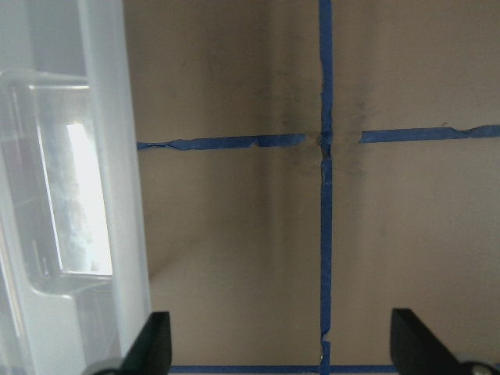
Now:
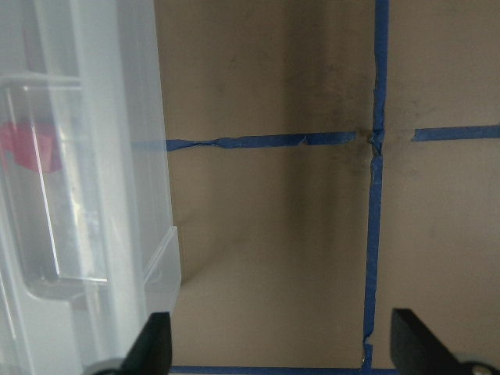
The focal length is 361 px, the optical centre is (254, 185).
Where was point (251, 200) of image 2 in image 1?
[207, 201]
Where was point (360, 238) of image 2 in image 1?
[313, 237]
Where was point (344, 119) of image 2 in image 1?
[294, 122]
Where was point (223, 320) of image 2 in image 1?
[183, 319]
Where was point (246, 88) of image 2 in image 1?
[197, 92]
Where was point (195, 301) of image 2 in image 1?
[155, 301]
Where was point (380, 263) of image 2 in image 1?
[334, 262]
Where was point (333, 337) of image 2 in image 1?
[291, 335]
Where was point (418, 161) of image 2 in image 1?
[366, 162]
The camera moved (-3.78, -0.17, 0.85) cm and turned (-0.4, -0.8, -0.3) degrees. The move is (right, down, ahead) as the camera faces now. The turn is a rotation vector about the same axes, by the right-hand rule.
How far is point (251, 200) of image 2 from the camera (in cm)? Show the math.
Same point in image 1: (207, 201)
Lens distortion: small
With the camera's turn undone = (207, 201) rotated by (0.4, 0.8, 0.3) degrees = (212, 198)
Disparity in x = 212 - 251 = -39 px
Pixels from centre = 212 - 254 = -42 px
Depth = (focal length * move right - pixels from centre * move ahead) / disparity = (361 * (-3.78) - (-42) * 0.85) / (-39) = (-1364.58 - (-35.7)) / (-39) = -1328.88 / (-39) = 34.1 cm
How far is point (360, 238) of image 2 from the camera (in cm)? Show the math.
Same point in image 1: (313, 237)
Lens distortion: small
With the camera's turn undone = (313, 237) rotated by (0.4, 0.8, 0.3) degrees = (318, 235)
Disparity in x = 318 - 360 = -42 px
Pixels from centre = 318 - 254 = 64 px
Depth = (focal length * move right - pixels from centre * move ahead) / disparity = (361 * (-3.78) - 64 * 0.85) / (-42) = (-1364.58 - 54.4) / (-42) = -1418.98 / (-42) = 33.8 cm
